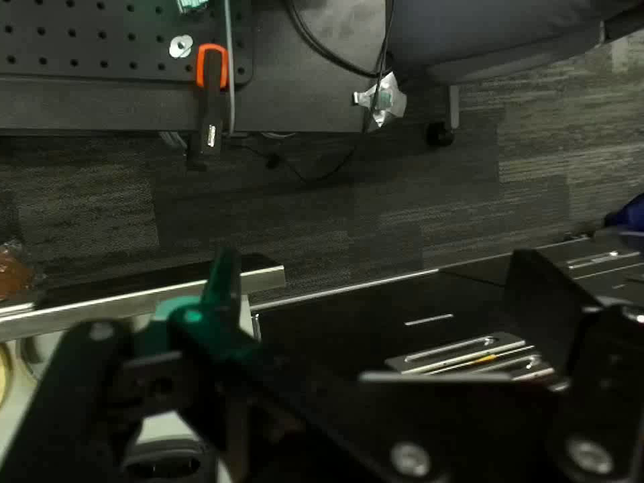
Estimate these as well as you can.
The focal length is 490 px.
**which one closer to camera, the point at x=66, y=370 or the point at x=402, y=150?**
The point at x=66, y=370

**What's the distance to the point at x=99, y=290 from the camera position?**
0.43 metres

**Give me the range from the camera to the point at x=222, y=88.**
0.51 metres

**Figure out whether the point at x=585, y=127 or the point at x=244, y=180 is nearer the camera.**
The point at x=244, y=180

